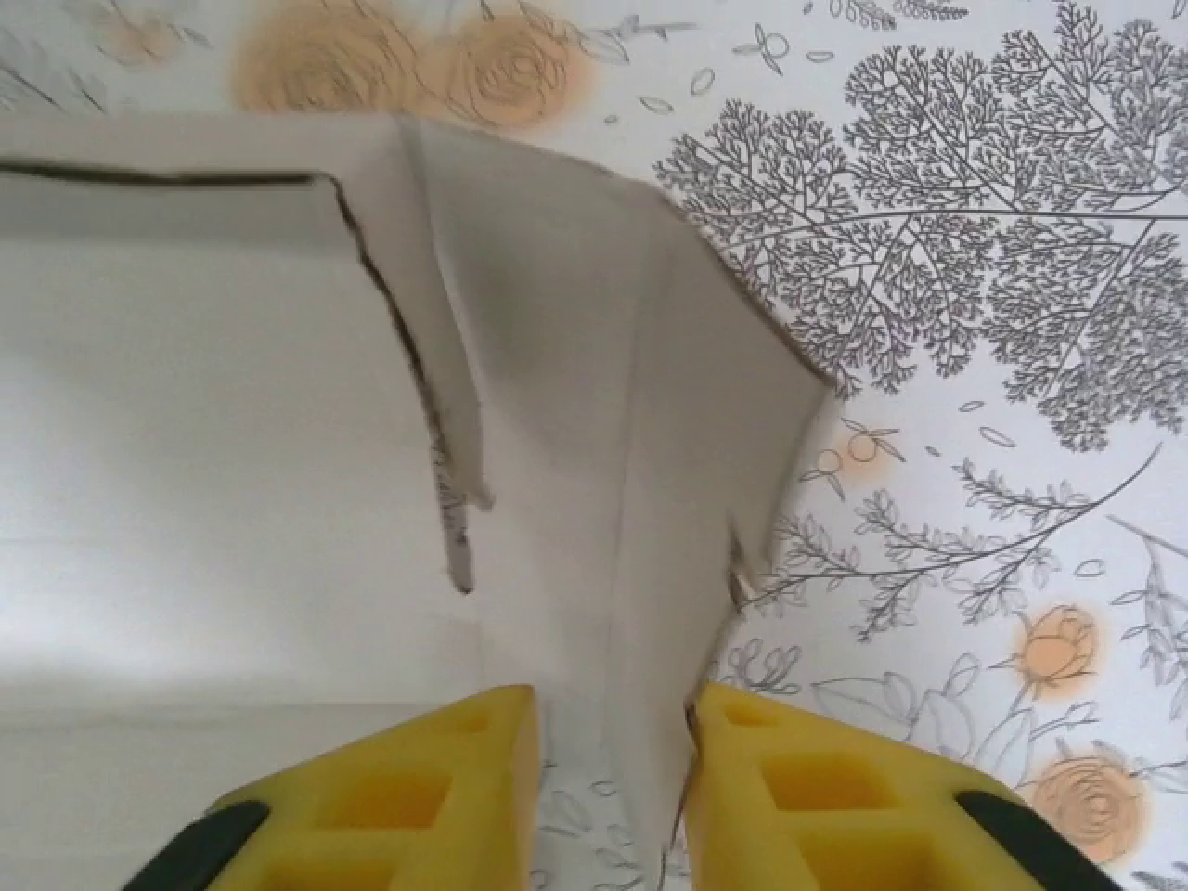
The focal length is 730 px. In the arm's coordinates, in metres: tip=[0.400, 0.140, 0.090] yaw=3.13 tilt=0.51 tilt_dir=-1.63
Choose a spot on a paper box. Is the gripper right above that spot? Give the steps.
Paper box: pixel (257, 310)
Spot straight below the gripper: (596, 628)
Offset right in the picture: about -0.072 m
Offset up in the picture: about 0.070 m
Picture right, in the arm's axes = (cos(yaw), sin(yaw)) = (cos(3.13), sin(3.13)) = (-1.000, 0.012)
Picture up, in the arm's axes = (-sin(yaw), cos(yaw)) = (-0.012, -1.000)
Move = offset right * picture right + offset up * picture up = -0.072 * (-1.000, 0.012) + 0.070 * (-0.012, -1.000) = (0.071, -0.071) m
Target = tip + move = (0.400, 0.140) + (0.071, -0.071) = (0.471, 0.069) m
Distance to move = sqrt(0.071^2 + (-0.071)^2) = 0.100 m
Lined up (within 0.02 m)? 0.100 >= 0.02, so no
